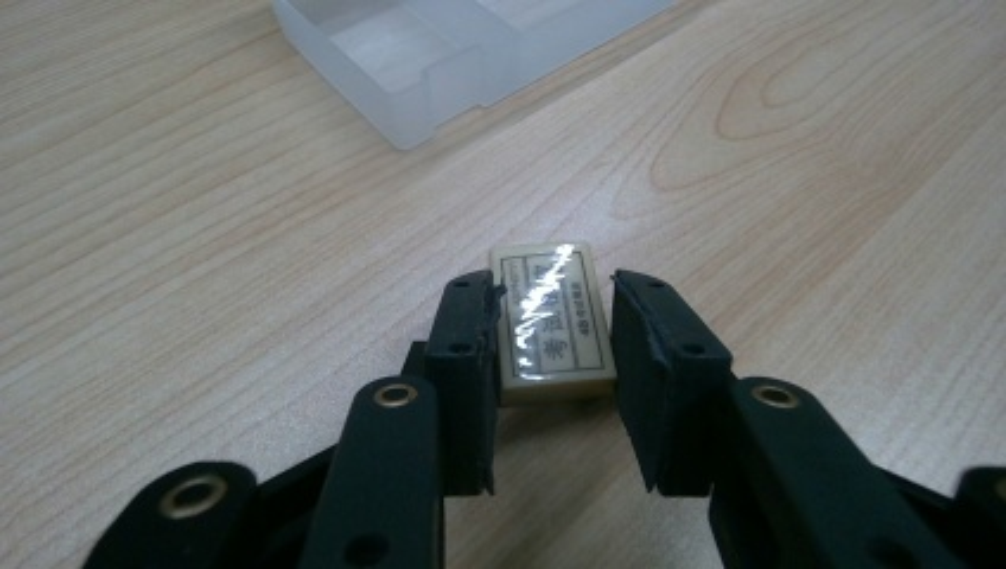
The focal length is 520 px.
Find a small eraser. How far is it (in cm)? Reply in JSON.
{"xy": [556, 361], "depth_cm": 8.9}
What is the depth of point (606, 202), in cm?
13.5
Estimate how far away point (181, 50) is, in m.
0.166
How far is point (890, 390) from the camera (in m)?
0.110
